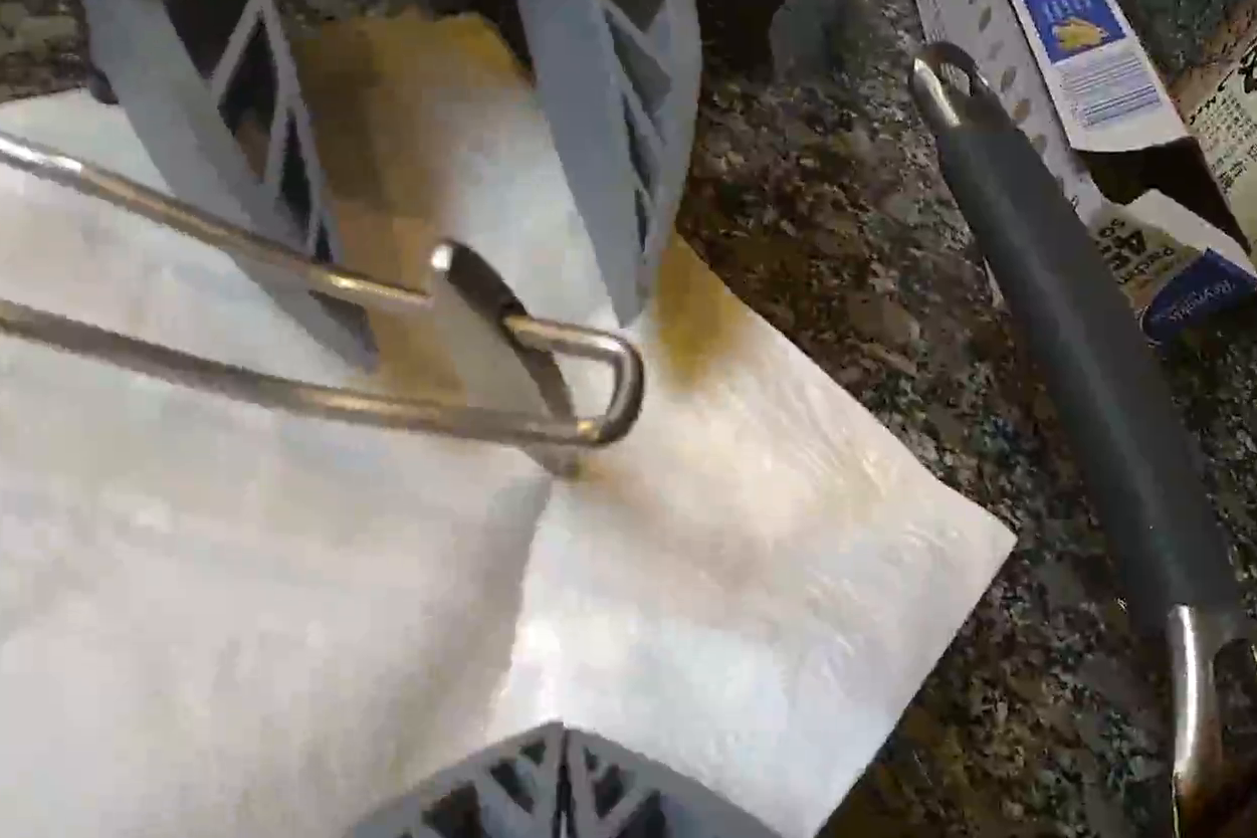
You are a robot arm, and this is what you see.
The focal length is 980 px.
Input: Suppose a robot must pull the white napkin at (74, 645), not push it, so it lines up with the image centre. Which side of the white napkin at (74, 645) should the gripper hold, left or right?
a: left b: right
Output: b
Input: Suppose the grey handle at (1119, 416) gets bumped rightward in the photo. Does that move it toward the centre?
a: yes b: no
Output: b
